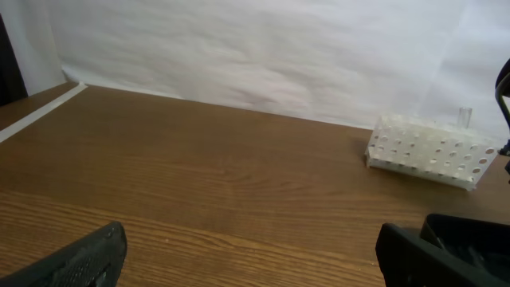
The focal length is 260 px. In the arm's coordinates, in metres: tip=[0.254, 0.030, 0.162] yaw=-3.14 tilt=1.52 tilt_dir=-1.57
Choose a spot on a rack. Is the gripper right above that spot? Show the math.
Rack: at (431, 147)
Where the gripper would land: below the picture
Error right in the picture ≈ 0.305 m
Error up in the picture ≈ 0.314 m
Picture right, in the arm's axes = (cos(yaw), sin(yaw)) = (cos(-3.14), sin(-3.14)) = (-1.000, -0.002)
Picture up, in the arm's axes = (-sin(yaw), cos(yaw)) = (0.002, -1.000)
Move = error right * picture right + error up * picture up = 0.305 * (-1.000, -0.002) + 0.314 * (0.002, -1.000) = (-0.304, -0.315) m
Goal = tip + move = (0.254, 0.030) + (-0.304, -0.315) = (-0.050, -0.285) m
Distance to move = sqrt((-0.304)^2 + (-0.315)^2) = 0.438 m
Lined up (within 0.02 m)? 0.438 >= 0.02, so no
